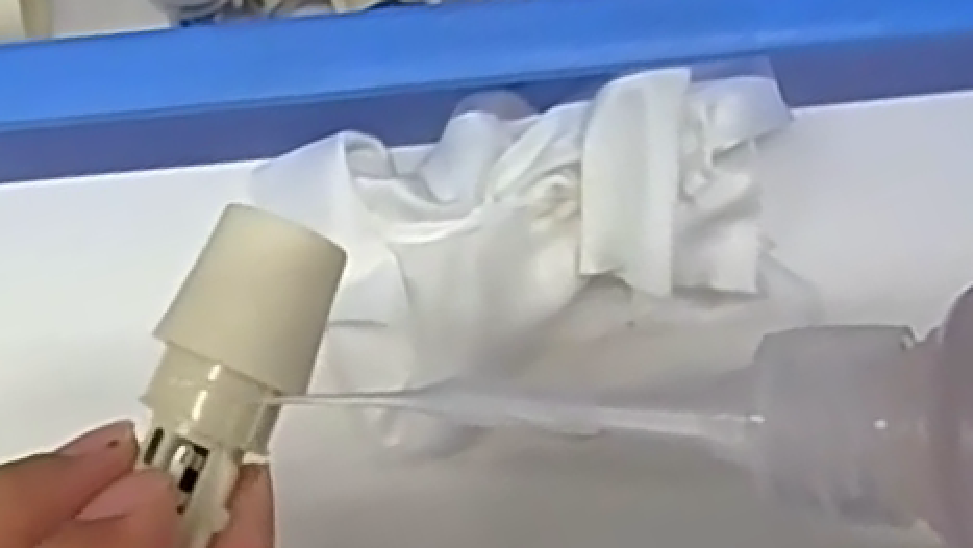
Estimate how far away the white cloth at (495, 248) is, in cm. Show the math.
Endpoints: (247, 200), (788, 114)
Real size ≈ 11.2 cm
Size in the image = √((788 − 247)² + (200 − 114)²) = 548 px
Focal length ≈ 1250 px
Depth = focal length × real size / size in the image = 1250 × 11.2 / 548 = 25.5 cm
